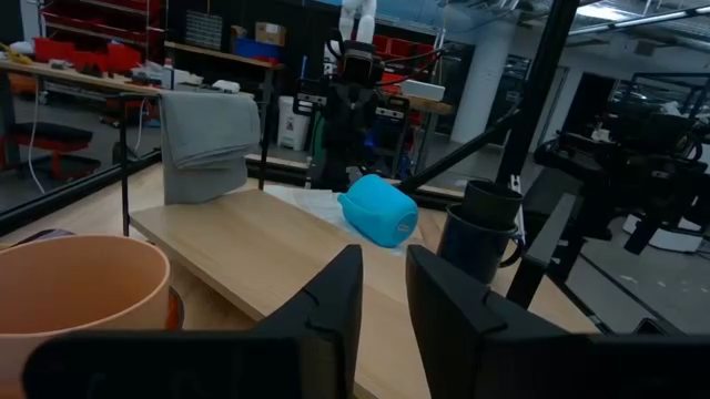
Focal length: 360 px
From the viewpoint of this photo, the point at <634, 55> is 515 cm away.
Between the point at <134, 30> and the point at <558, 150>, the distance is 544 cm.
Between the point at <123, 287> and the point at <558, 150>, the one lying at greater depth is the point at <558, 150>.
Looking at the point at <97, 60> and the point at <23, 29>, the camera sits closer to the point at <97, 60>.
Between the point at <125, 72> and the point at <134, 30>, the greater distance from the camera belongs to the point at <134, 30>.
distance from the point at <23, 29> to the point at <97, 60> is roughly 351 cm
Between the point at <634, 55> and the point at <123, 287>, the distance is 682 cm.
